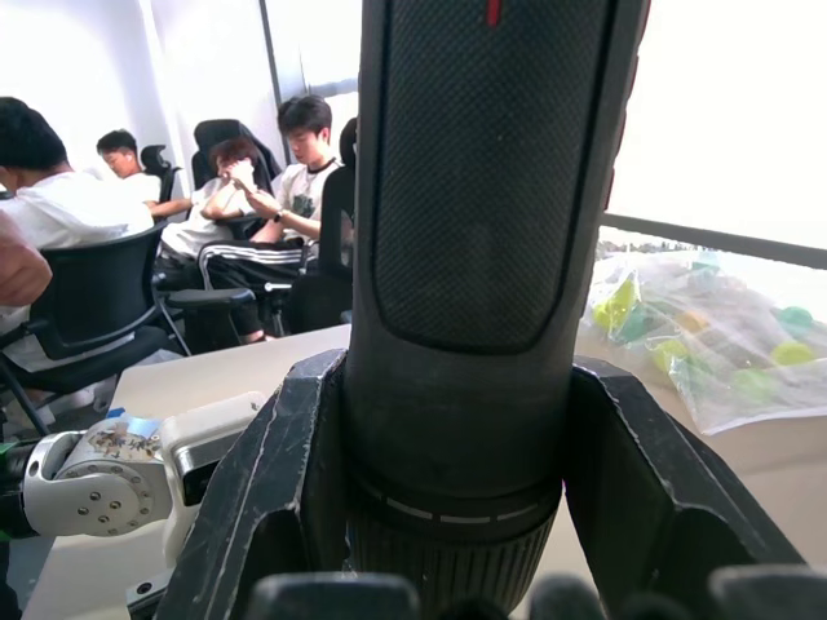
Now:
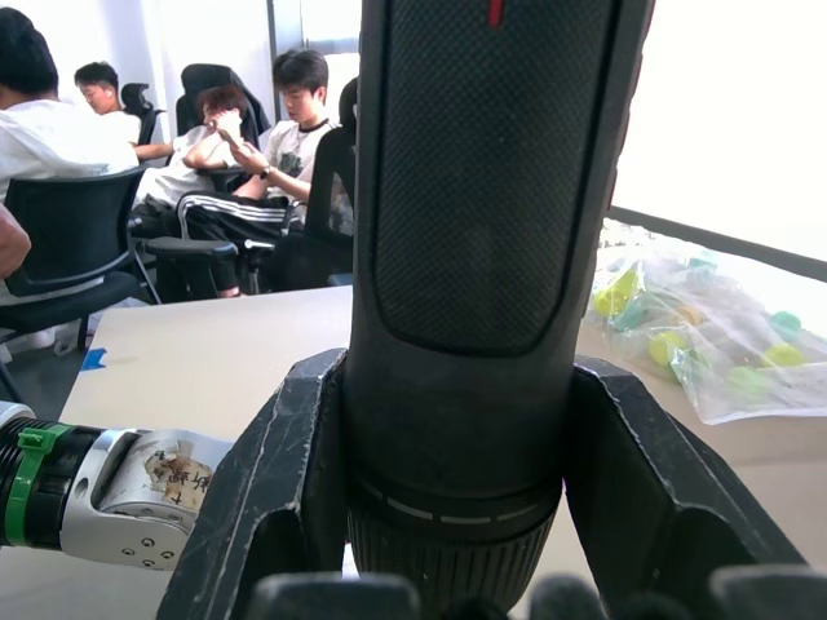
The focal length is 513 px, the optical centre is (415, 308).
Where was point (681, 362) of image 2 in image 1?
[679, 371]
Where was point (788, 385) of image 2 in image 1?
[792, 385]
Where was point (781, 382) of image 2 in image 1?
[785, 383]
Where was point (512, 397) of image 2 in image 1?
on the gripper
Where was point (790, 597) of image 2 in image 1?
on the gripper
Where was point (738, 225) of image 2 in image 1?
[742, 222]
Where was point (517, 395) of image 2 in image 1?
on the gripper
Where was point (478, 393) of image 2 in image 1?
on the gripper
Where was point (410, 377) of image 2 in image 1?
on the gripper
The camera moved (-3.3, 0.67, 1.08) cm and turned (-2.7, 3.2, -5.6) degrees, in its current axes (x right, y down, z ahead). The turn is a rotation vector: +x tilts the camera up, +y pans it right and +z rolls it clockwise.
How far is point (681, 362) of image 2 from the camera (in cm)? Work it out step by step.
Match in image 1: (679, 371)
Lens distortion: small
Without the rotation = (679, 371) rotated by (2.7, -3.2, 5.6) degrees = (636, 369)
Disparity in x = 636 - 681 = -45 px
Pixels from centre = 636 - 415 = 221 px
Depth = (focal length · move right - pixels from centre · move ahead) / disparity = (513 · (-3.3) - 221 · 1.08) / (-45) = (-1692.9 - 238.68) / (-45) = -1931.58 / (-45) = 42.9 cm
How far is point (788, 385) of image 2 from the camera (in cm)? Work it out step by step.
Match in image 1: (792, 385)
Lens distortion: small
Without the rotation = (792, 385) rotated by (2.7, -3.2, 5.6) degrees = (739, 391)
Disparity in x = 739 - 788 = -49 px
Pixels from centre = 739 - 415 = 324 px
Depth = (focal length · move right - pixels from centre · move ahead) / disparity = (513 · (-3.3) - 324 · 1.08) / (-49) = (-1692.9 - 349.92) / (-49) = -2042.82 / (-49) = 41.7 cm
